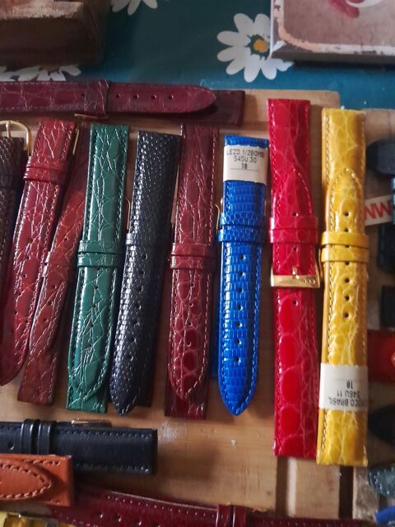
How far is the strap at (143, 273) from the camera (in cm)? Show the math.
Endpoints: (159, 133), (128, 413)
True size ≈ 11.5 cm
Size in pixels = √((159 - 128)² + (413 - 133)²) = 282 px
Focal length ≈ 400 px
Depth = focal length × true size / size in pixels = 400 × 11.5 / 282 = 16.3 cm
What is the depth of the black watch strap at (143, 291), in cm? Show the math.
Endpoints: (159, 132), (125, 414)
True size ≈ 11.6 cm
Size in pixels = √((159 - 125)² + (414 - 132)²) = 284 px
Depth = focal length × true size / size in pixels = 400 × 11.6 / 284 = 16.3 cm
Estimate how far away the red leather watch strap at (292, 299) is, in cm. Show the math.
Endpoints: (292, 98), (299, 458)
True size ≈ 14.8 cm
Size in pixels = √((299 - 292)² + (458 - 98)²) = 360 px
Depth = focal length × true size / size in pixels = 400 × 14.8 / 360 = 16.4 cm
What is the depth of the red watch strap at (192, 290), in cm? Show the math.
Endpoints: (197, 125), (186, 419)
True size ≈ 12.1 cm
Size in pixels = √((197 - 186)² + (419 - 125)²) = 294 px
Depth = focal length × true size / size in pixels = 400 × 12.1 / 294 = 16.5 cm
